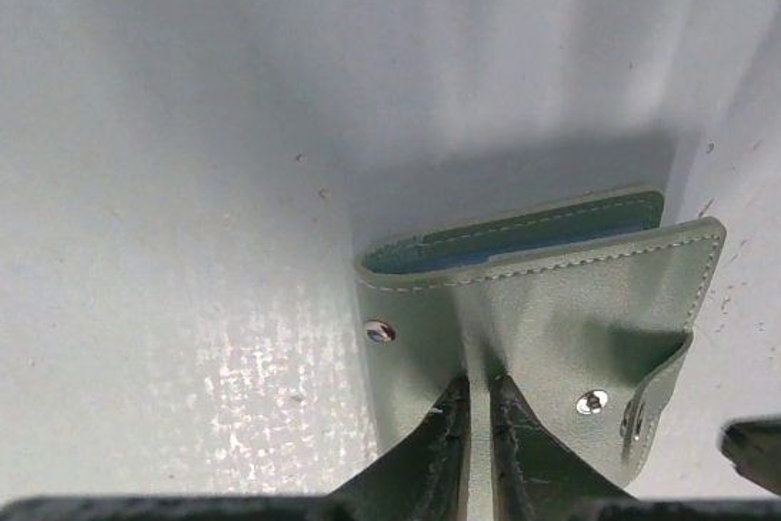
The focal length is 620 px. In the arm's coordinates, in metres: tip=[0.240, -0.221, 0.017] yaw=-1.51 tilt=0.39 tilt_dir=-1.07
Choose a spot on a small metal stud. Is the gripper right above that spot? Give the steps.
Small metal stud: pixel (380, 333)
Going straight down, the gripper lands at: (462, 359)
Gap right in the picture ~ -0.021 m
Gap up in the picture ~ 0.025 m
Picture right, in the arm's axes = (cos(yaw), sin(yaw)) = (cos(-1.51), sin(-1.51)) = (0.061, -0.998)
Picture up, in the arm's axes = (-sin(yaw), cos(yaw)) = (0.998, 0.061)
Move = gap right * picture right + gap up * picture up = -0.021 * (0.061, -0.998) + 0.025 * (0.998, 0.061) = (0.024, 0.022) m
New position = tip + move = (0.240, -0.221) + (0.024, 0.022) = (0.264, -0.199) m
Length of the move = sqrt(0.024**2 + 0.022**2) = 0.033 m
Lined up (within 0.02 m)? 0.033 >= 0.02, so no
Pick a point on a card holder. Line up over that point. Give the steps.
Card holder: pixel (548, 296)
Going straight down, the gripper lands at: (462, 359)
Gap right in the picture ~ 0.015 m
Gap up in the picture ~ 0.029 m
Picture right, in the arm's axes = (cos(yaw), sin(yaw)) = (cos(-1.51), sin(-1.51)) = (0.061, -0.998)
Picture up, in the arm's axes = (-sin(yaw), cos(yaw)) = (0.998, 0.061)
Move = gap right * picture right + gap up * picture up = 0.015 * (0.061, -0.998) + 0.029 * (0.998, 0.061) = (0.030, -0.013) m
New position = tip + move = (0.240, -0.221) + (0.030, -0.013) = (0.270, -0.234) m
Length of the move = sqrt(0.030**2 + (-0.013)**2) = 0.033 m
Lined up before moving (within 0.02 m)? 0.033 >= 0.02, so no
